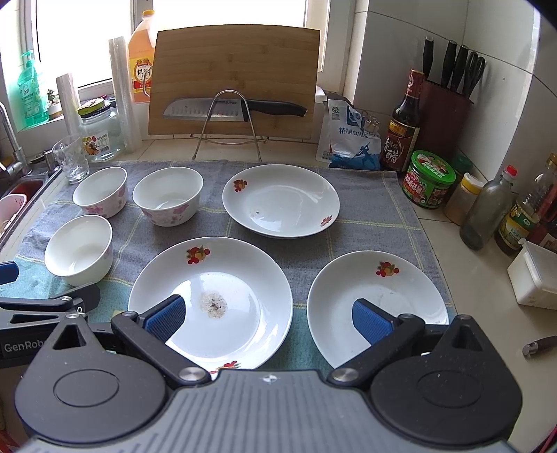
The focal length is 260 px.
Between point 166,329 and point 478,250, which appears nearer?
point 166,329

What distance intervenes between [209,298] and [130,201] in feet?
0.852

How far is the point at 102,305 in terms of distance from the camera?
279 mm

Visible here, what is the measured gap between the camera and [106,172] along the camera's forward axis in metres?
0.410

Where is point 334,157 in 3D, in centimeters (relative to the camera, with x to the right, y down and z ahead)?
(13.5, -17.1, 51.7)

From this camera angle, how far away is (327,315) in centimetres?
28.0

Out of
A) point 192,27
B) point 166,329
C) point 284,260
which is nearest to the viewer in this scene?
point 166,329

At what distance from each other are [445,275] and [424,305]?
95 mm

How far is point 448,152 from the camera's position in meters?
0.468

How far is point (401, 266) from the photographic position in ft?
1.031

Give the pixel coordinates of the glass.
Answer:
[71,162]

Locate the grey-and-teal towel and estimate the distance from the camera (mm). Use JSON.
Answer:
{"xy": [366, 195], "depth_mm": 464}

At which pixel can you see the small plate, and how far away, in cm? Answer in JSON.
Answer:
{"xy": [342, 296], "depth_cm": 30.8}

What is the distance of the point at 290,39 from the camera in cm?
41.5

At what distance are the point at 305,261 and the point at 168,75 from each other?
47.4 centimetres

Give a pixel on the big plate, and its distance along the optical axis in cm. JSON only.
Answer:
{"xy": [211, 301], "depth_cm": 29.4}

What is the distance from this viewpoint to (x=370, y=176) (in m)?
0.504

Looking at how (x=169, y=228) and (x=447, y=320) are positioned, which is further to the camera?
(x=169, y=228)

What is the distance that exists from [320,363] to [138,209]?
0.369m

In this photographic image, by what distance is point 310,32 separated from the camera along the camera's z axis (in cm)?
40.5

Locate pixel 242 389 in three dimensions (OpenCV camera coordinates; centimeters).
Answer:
(-0.6, 3.4, 5.1)
